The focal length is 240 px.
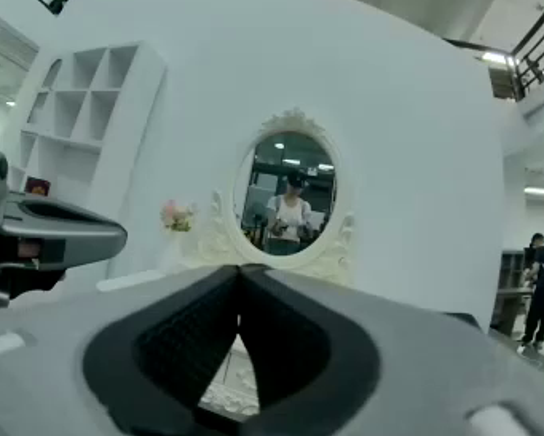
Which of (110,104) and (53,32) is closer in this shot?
(110,104)

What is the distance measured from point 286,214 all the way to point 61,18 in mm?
2850

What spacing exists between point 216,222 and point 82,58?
1.372m

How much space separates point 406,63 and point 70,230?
1.394m

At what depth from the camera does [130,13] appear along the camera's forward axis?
3.823 feet

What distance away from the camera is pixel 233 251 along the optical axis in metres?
1.039

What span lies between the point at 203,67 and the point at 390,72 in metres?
0.980

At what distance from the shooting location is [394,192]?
38.92 inches

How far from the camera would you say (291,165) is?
1052 millimetres

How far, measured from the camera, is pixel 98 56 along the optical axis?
0.990 meters

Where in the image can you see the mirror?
(289,190)

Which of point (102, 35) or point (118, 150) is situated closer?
point (118, 150)

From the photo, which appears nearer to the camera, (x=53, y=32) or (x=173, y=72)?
(x=173, y=72)

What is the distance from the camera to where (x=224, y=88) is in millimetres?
1065

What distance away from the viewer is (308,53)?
1.018 metres

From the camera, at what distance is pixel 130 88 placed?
935mm

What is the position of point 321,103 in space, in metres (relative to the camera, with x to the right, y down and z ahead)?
(0.240, -0.511, 1.012)

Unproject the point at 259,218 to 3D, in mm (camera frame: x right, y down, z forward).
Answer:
(-54, 1, 1063)
